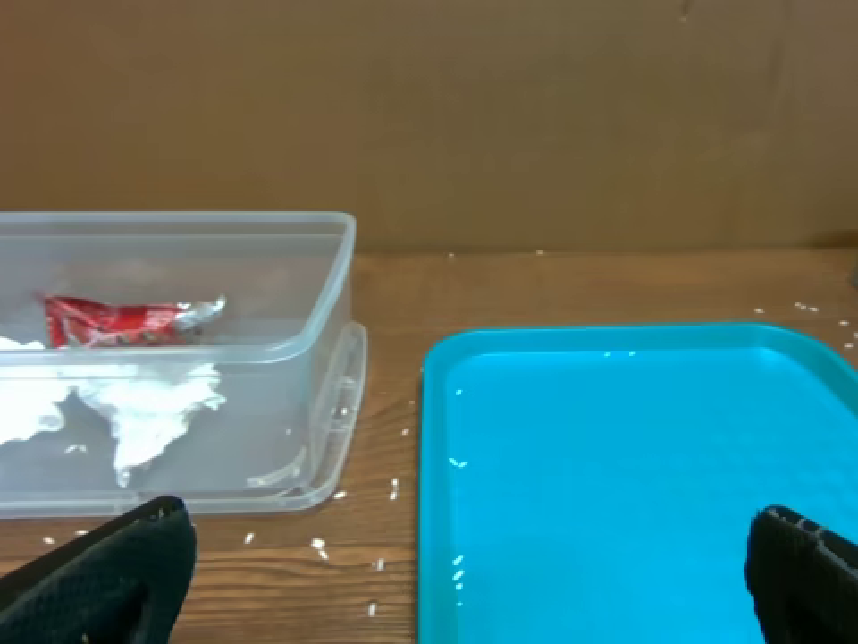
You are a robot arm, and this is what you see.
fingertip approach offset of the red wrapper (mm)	289
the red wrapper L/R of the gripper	left
